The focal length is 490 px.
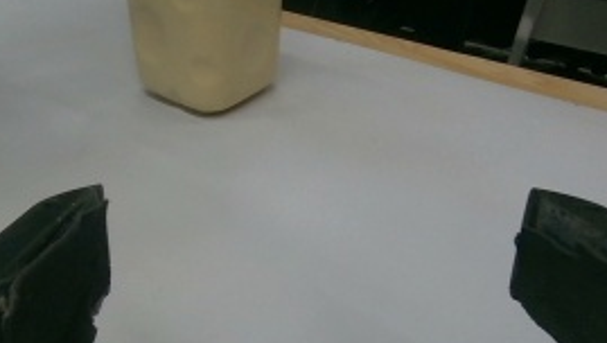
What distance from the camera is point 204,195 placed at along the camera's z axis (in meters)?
0.262

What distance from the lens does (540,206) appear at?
0.287 feet

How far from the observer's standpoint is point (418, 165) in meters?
0.299

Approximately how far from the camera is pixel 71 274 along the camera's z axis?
0.075m

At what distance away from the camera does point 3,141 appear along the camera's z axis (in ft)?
0.961

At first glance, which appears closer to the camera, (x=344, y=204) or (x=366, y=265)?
(x=366, y=265)

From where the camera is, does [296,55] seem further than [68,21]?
No

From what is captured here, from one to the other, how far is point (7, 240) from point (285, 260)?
0.164 metres

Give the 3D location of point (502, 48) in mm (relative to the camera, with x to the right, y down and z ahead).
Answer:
(663, -413, 1726)

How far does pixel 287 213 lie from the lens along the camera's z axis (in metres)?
0.255

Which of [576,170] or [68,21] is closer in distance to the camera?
[576,170]

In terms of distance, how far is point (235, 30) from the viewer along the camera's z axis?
1.004 feet

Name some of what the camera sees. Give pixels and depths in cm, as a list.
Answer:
- cup (204, 12): 28.7 cm

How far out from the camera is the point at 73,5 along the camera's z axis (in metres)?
0.514

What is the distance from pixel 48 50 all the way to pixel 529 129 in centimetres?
38.7

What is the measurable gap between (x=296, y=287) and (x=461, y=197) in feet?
0.373

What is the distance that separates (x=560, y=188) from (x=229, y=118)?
20.5cm

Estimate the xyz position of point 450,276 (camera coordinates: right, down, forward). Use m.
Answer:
(0.065, 0.047, 0.226)
